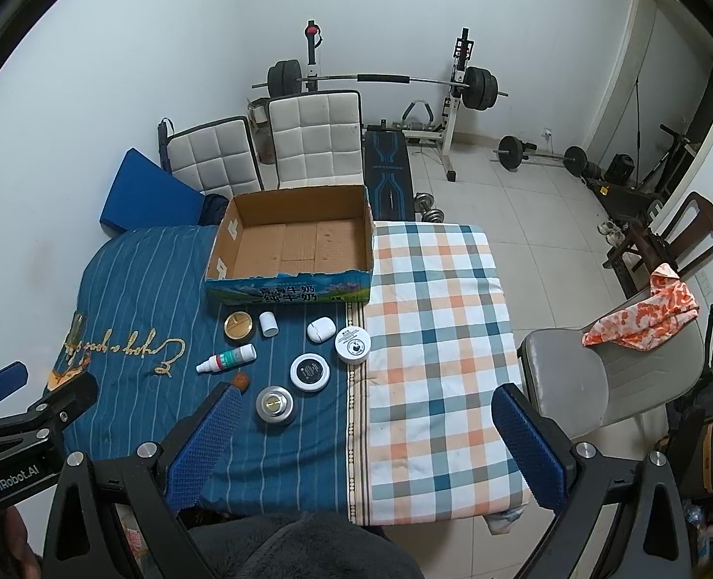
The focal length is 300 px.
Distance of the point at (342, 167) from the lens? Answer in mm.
1249 mm

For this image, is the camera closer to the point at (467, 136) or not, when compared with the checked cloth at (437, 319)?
No

